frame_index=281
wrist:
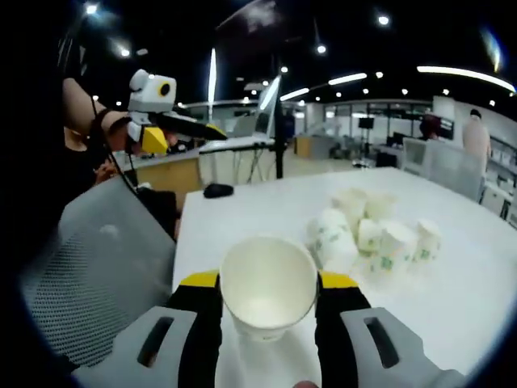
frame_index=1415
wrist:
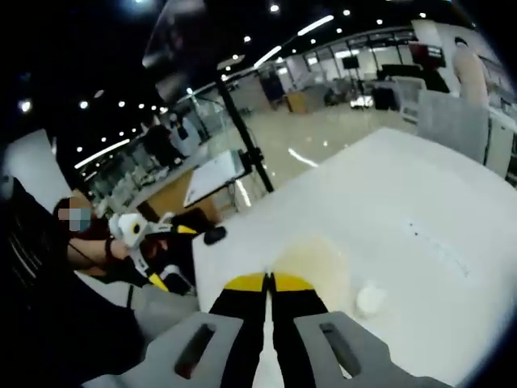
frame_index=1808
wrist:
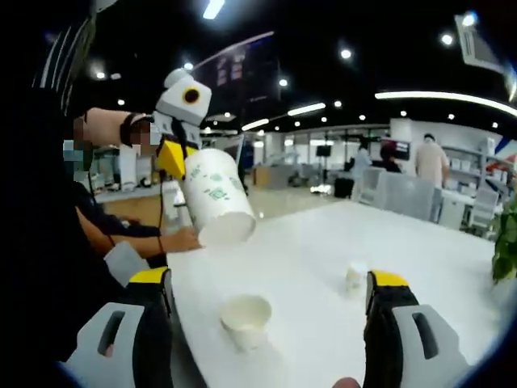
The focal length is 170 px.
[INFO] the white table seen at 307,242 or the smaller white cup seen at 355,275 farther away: The white table
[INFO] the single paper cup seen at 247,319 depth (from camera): 18 centimeters
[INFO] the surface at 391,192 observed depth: 93 centimeters
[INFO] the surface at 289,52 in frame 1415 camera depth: 387 centimeters
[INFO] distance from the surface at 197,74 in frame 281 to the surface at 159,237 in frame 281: 484 centimeters
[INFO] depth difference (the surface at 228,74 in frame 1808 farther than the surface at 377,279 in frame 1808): 53 centimeters
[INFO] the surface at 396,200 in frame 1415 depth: 42 centimeters
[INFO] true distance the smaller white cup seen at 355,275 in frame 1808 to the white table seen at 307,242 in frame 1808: 31 centimeters
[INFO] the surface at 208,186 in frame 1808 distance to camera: 14 centimeters
